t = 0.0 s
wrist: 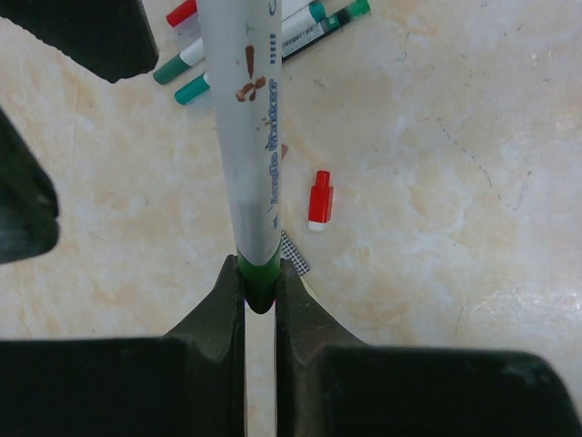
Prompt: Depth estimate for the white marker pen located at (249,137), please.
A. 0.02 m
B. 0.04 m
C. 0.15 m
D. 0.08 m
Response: D

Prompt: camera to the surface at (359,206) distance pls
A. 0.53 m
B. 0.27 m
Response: B

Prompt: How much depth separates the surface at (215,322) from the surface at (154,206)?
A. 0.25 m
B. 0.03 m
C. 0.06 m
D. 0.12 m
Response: A

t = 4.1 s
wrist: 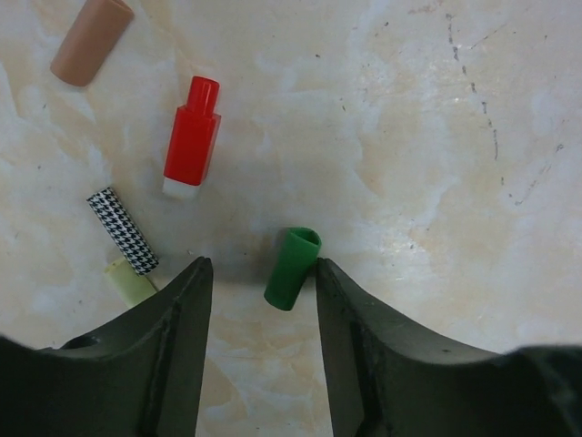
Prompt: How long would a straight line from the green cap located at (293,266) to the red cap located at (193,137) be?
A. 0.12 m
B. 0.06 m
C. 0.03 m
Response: B

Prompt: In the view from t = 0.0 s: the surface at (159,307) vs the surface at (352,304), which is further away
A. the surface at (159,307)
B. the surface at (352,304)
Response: A

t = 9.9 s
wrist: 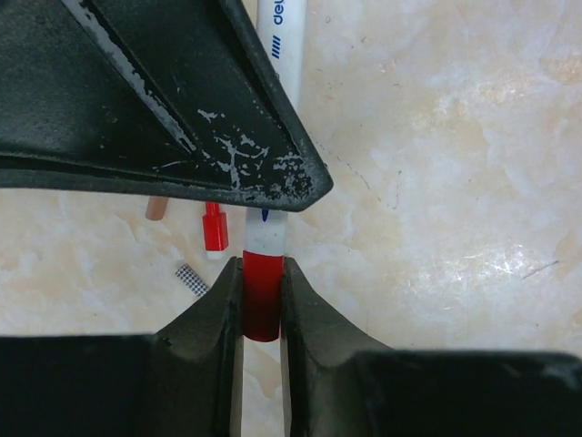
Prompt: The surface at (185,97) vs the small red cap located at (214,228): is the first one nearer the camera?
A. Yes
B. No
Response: A

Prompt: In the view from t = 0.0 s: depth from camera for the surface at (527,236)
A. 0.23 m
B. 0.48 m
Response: A

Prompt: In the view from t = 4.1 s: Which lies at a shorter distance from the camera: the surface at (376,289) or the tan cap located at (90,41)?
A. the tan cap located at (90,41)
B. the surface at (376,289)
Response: A

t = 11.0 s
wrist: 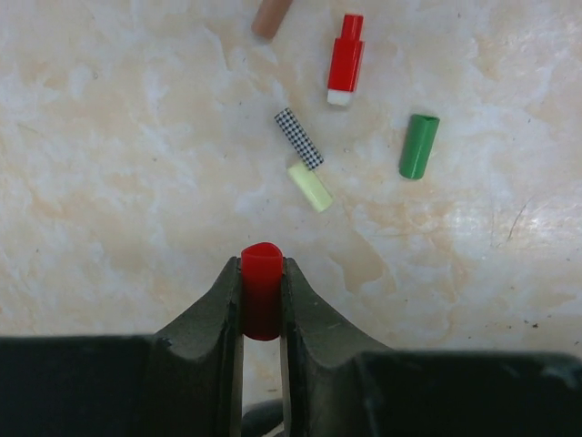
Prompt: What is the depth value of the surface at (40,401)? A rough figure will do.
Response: 0.03 m

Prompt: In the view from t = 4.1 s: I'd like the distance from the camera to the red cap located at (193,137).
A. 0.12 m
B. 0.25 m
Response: A

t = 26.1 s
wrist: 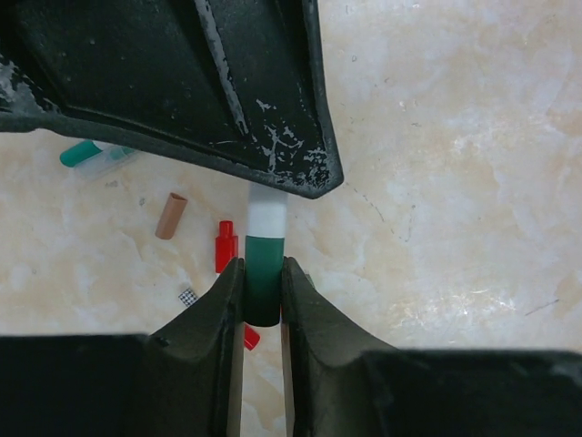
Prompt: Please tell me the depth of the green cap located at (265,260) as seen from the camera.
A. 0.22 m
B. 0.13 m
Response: B

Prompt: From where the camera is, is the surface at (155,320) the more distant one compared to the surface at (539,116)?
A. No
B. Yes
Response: B

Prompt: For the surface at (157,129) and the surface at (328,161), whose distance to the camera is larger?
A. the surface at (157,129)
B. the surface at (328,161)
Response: B

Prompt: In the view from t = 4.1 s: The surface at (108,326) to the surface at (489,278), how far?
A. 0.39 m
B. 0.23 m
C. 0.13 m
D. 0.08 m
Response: C

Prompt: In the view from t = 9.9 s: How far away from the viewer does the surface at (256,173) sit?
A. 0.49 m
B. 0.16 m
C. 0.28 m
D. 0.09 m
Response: D

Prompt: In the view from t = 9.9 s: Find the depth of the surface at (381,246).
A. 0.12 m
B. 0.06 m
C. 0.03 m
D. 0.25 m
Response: D

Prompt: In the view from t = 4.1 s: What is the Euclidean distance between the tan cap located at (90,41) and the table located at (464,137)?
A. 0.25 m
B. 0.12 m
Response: B

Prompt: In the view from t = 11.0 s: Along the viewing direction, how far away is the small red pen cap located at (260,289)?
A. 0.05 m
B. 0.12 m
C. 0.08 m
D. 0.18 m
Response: B

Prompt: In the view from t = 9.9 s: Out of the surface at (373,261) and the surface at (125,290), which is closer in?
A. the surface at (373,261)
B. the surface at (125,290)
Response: A

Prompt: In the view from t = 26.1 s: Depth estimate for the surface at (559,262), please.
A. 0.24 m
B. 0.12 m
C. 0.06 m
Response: A

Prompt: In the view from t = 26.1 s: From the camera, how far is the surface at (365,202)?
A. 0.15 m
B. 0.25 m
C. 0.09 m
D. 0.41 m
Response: B

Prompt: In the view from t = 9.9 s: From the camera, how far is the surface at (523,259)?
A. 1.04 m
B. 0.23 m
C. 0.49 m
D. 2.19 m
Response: B

